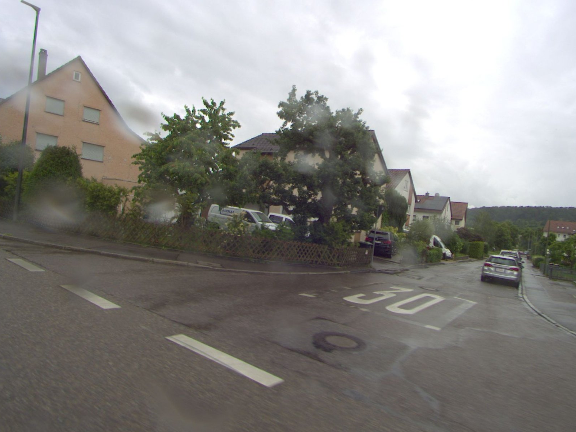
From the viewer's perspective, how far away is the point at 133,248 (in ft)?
38.7

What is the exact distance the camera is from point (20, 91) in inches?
950

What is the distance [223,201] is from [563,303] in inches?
595

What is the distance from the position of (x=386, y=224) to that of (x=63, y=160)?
26627 mm

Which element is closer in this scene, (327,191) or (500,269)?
(327,191)

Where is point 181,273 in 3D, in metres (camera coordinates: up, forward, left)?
(-1.42, 9.16, 2.72)

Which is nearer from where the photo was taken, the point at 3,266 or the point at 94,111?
the point at 3,266

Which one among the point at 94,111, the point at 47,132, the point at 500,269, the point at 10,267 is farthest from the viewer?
the point at 94,111

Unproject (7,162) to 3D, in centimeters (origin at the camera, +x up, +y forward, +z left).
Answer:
(240, 1701, 1308)

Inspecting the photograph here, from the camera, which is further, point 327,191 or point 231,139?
point 231,139

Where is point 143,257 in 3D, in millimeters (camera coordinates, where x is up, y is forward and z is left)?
(-1168, 10349, 4178)

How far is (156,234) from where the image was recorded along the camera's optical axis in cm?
1214

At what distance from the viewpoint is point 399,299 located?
357 inches

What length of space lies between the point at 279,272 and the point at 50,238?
7442 mm

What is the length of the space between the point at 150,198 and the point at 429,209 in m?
55.4

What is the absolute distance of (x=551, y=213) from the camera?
3424 cm

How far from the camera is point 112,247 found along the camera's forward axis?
1124 cm

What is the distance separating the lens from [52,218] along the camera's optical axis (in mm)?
13245

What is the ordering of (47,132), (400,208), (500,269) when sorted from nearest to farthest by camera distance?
1. (500,269)
2. (47,132)
3. (400,208)

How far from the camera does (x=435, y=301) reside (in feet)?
31.5

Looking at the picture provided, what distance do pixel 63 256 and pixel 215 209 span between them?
47.1 ft

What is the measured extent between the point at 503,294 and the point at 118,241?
15111mm

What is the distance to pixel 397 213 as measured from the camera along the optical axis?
111 feet
